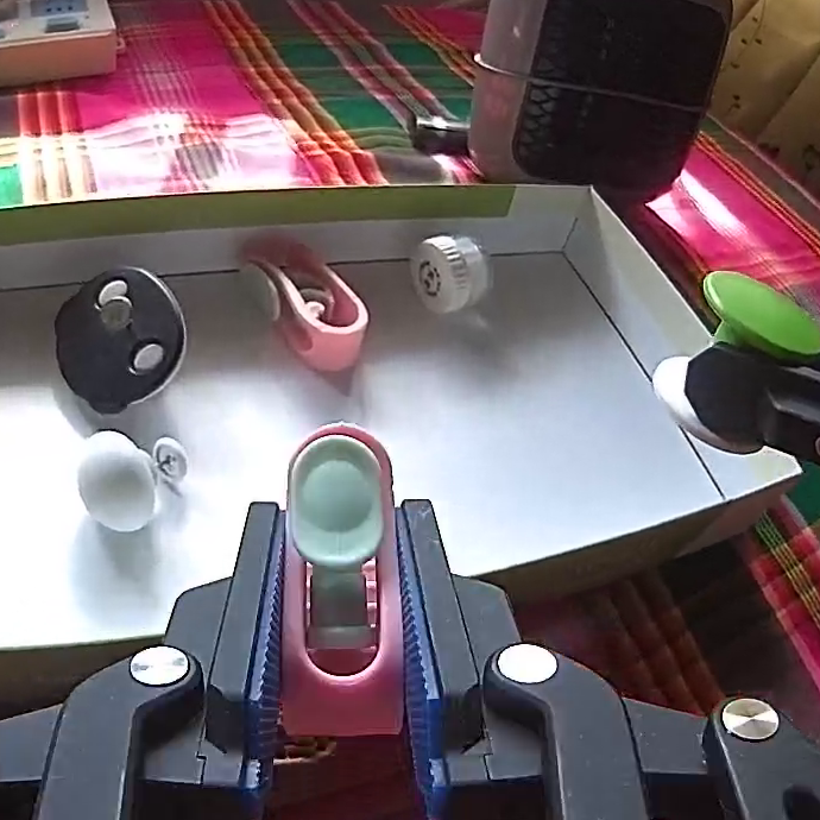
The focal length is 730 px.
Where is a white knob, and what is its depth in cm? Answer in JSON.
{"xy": [118, 478], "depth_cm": 17.1}
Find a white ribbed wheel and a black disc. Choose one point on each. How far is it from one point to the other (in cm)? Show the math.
White ribbed wheel: at (447, 273), depth ~ 24.7 cm
Black disc: at (120, 339), depth ~ 20.8 cm
Gap across the image ~ 10.3 cm
Depth gap = 24.7 - 20.8 = 3.9 cm
Total distance = sqrt(gap across the image**2 + depth gap**2) = sqrt(10.3**2 + 3.9**2) = 11.0 cm
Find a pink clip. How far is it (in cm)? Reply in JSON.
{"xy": [320, 309], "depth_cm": 23.2}
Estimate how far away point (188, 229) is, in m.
0.24
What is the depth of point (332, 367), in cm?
23.5
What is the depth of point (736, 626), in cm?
18.9
